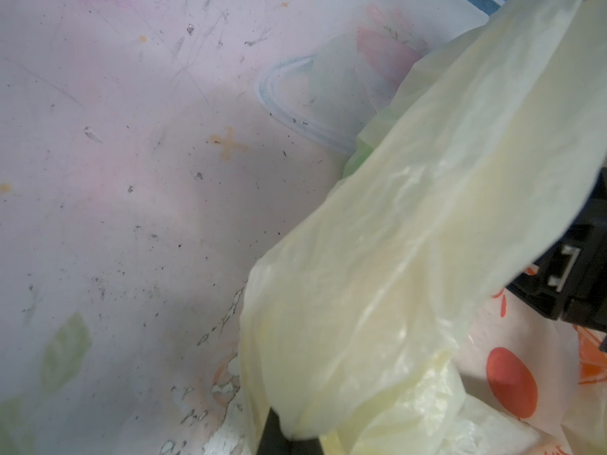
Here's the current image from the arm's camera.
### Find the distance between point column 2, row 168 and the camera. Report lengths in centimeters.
11.8

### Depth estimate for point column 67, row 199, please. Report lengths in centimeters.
12.6

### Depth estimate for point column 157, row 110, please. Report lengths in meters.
0.158

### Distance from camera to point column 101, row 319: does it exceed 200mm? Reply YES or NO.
NO

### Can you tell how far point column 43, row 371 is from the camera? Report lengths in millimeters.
104

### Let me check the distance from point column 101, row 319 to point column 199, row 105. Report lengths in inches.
5.1

